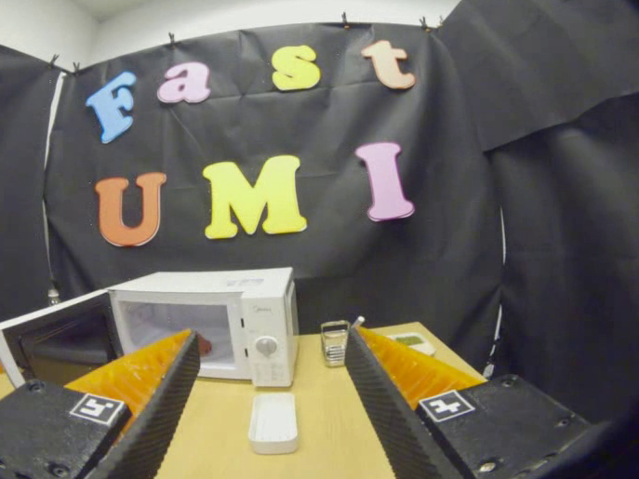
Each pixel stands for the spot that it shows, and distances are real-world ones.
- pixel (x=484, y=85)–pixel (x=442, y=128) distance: 28.5 cm.
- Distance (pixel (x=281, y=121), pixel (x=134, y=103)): 64.3 cm.
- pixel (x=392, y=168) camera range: 100.5 cm.
